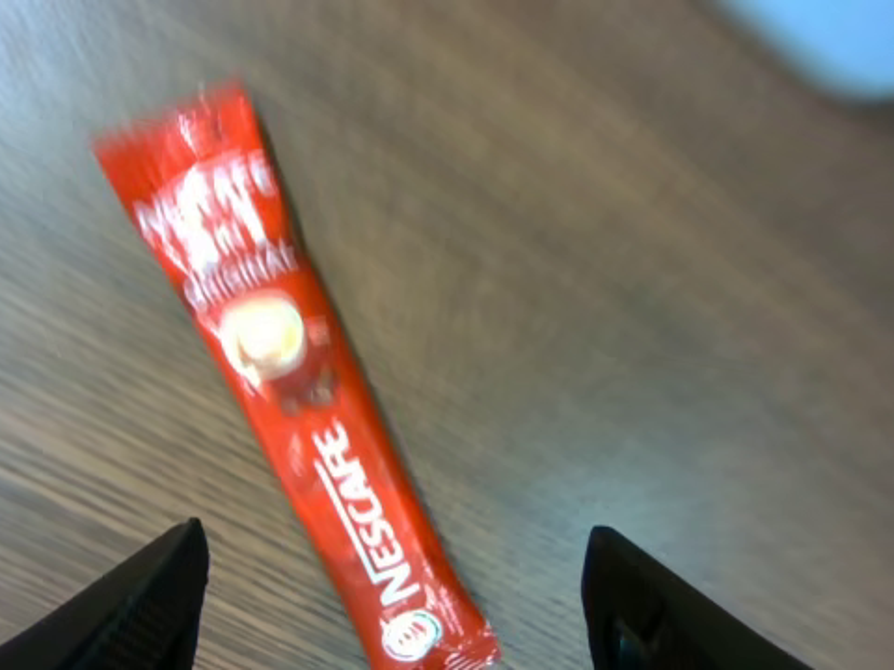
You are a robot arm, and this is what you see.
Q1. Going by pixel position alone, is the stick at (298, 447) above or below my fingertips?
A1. Above

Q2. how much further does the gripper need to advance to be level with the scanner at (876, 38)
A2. Around 12 cm

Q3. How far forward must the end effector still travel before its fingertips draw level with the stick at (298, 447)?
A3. Around 5 cm

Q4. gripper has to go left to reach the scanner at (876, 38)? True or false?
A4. False

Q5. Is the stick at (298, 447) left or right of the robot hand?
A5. Left

